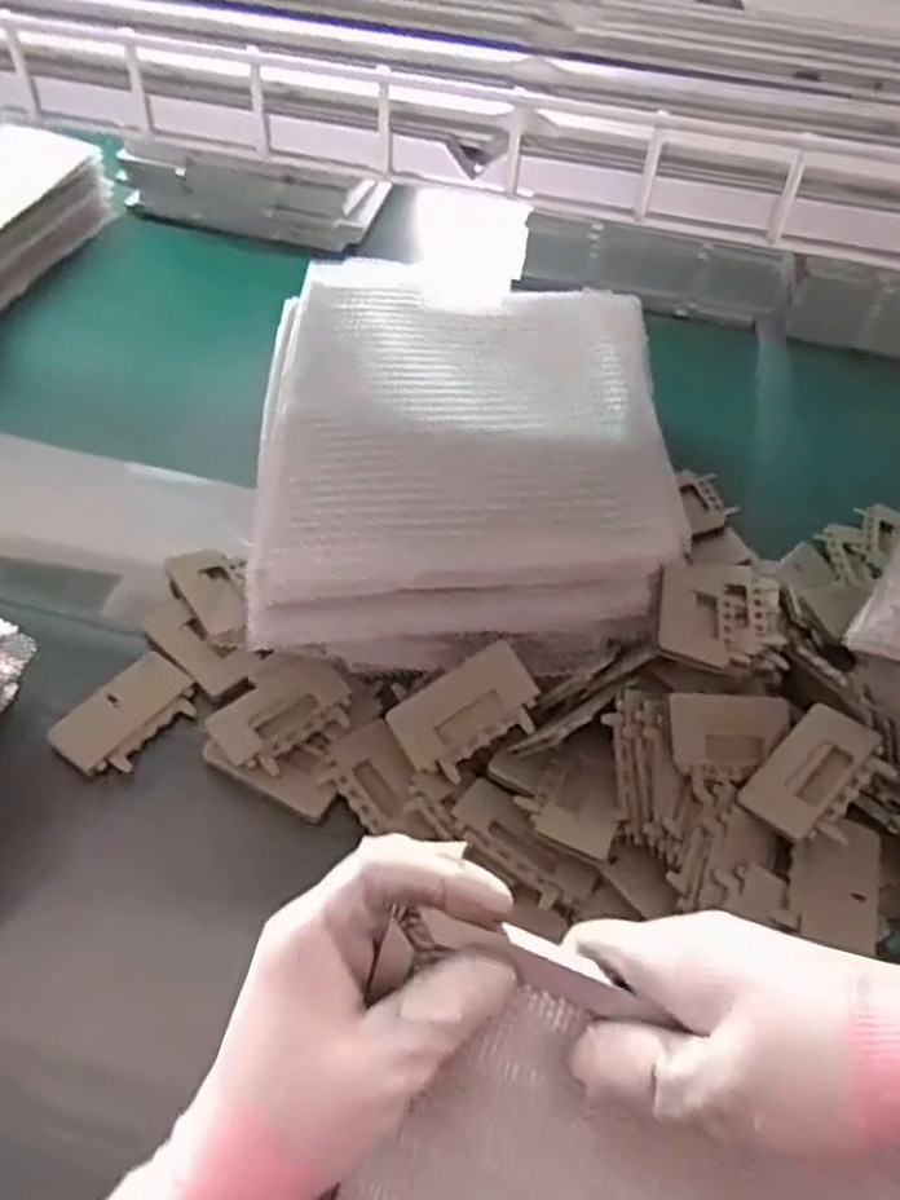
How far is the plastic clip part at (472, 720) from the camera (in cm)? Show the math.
Edges: (406, 757), (530, 674)
Actual span ≈ 8.9 cm
Span in the image = sqrt((530 - 406)^2 + (757 - 674)^2) = 149 px
Focal length ≈ 890 px
Distance from the camera = focal length * actual span / span in the image = 890 * 8.9 / 149 = 53.2 cm
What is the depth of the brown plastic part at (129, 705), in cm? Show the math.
Edges: (72, 765), (183, 671)
Actual span ≈ 9.1 cm
Span in the image = sqrt((183 - 72)^2 + (765 - 671)^2) = 145 px
Distance from the camera = focal length * actual span / span in the image = 890 * 9.1 / 145 = 55.9 cm
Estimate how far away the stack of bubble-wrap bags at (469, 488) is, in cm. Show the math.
Edges: (250, 530), (690, 533)
Actual span ≈ 32.1 cm
Span in the image = sqrt((690 - 250)^2 + (533 - 530)^2) = 440 px
Distance from the camera = focal length * actual span / span in the image = 890 * 32.1 / 440 = 64.9 cm
